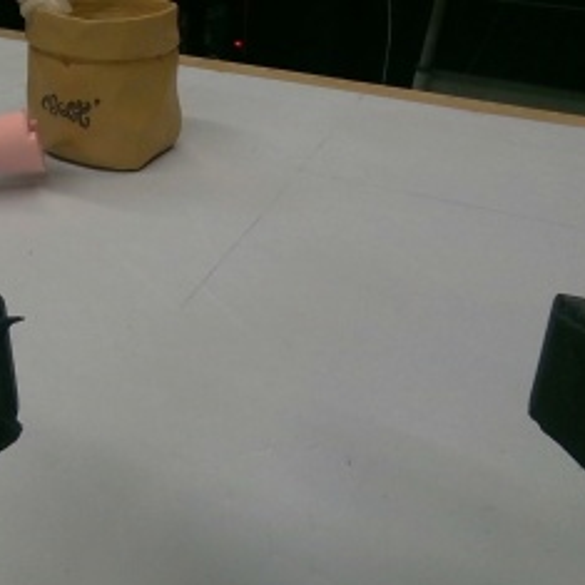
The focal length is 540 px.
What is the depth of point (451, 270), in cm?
22.7
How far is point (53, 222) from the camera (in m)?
0.249
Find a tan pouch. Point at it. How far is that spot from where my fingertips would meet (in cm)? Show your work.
Where the fingertips would meet: at (270, 330), depth ≈ 11.2 cm
Tan pouch: at (103, 53), depth ≈ 25.5 cm
Forward = object depth - fingertip depth = 25.5 - 11.2 = 14.3 cm
Right of the fingertips ≈ -6.8 cm
Down from the fingertips ≈ -12.2 cm
Total distance = √(forward² + right² + down²) = √(14.3² + (-6.8)² + (-12.2)²) = 20.0 cm
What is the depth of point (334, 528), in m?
0.137
